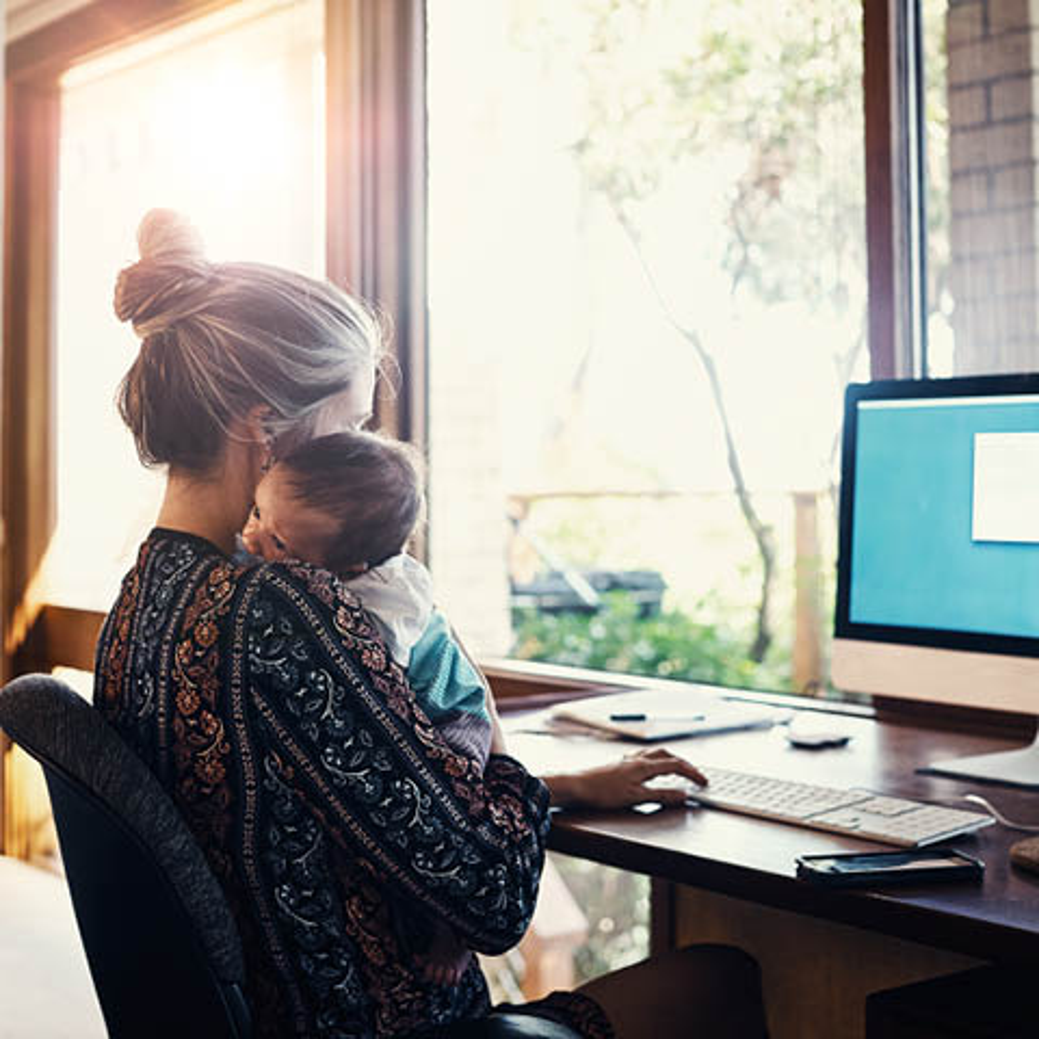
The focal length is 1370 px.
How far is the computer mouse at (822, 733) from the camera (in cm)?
177.1
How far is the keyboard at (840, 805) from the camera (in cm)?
134.9
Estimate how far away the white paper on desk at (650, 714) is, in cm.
191.7
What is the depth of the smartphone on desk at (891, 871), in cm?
112.5
